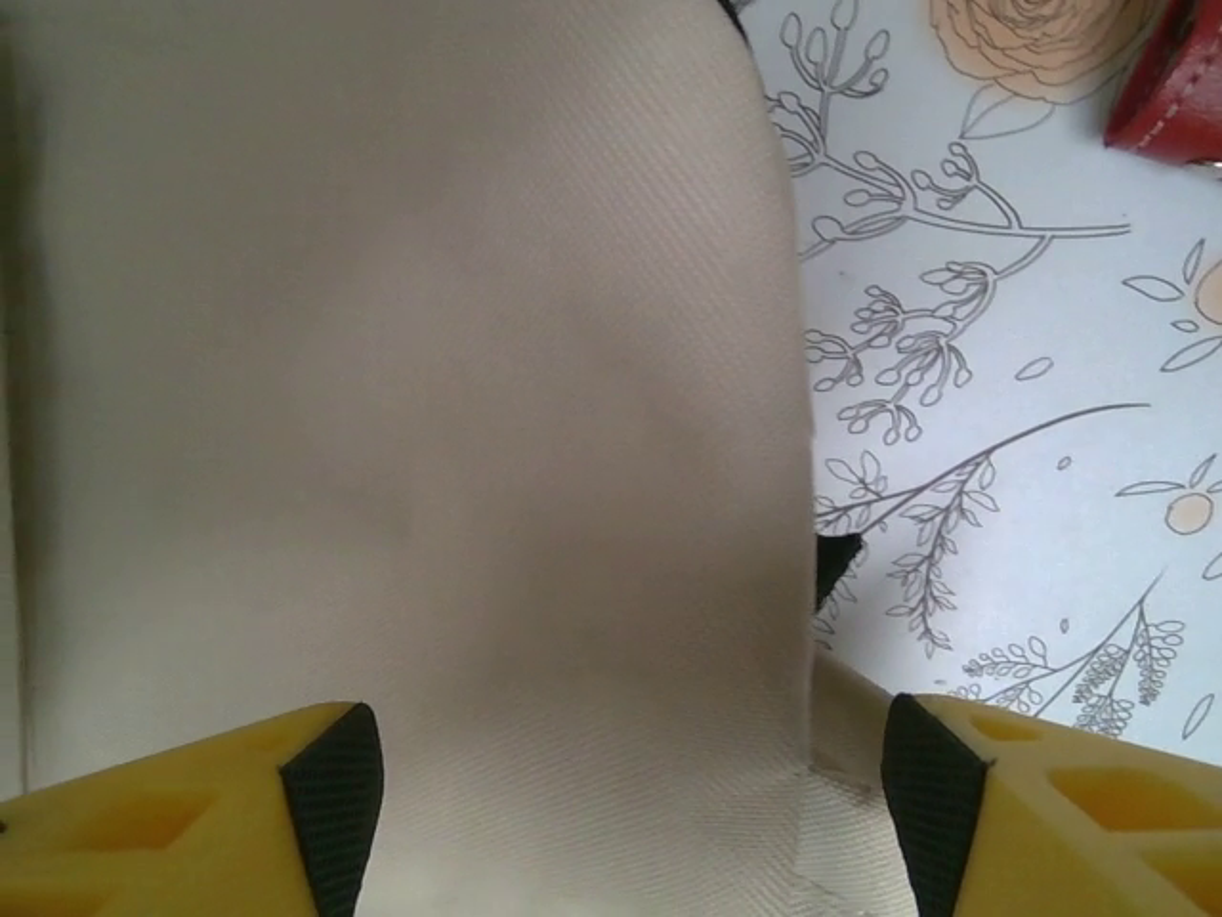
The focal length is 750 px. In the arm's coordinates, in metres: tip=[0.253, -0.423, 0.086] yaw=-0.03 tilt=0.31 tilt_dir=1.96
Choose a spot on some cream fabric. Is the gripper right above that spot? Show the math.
Cream fabric: pixel (413, 354)
Spot straight below the gripper: (663, 595)
Gap right in the image ≈ -0.050 m
Gap up in the image ≈ 0.047 m
Image right, in the arm's axes = (cos(yaw), sin(yaw)) = (cos(-0.03), sin(-0.03)) = (1.000, -0.030)
Image up, in the arm's axes = (-sin(yaw), cos(yaw)) = (0.030, 1.000)
Move = gap right × image right + gap up × image up = -0.050 × (1.000, -0.030) + 0.047 × (0.030, 1.000) = (-0.049, 0.049) m
New position = tip + move = (0.253, -0.423) + (-0.049, 0.049) = (0.204, -0.374) m
Length of the move = √((-0.049)² + 0.049²) = 0.069 m
Lined up (within 0.02 m)? 0.069 ≥ 0.02, so no
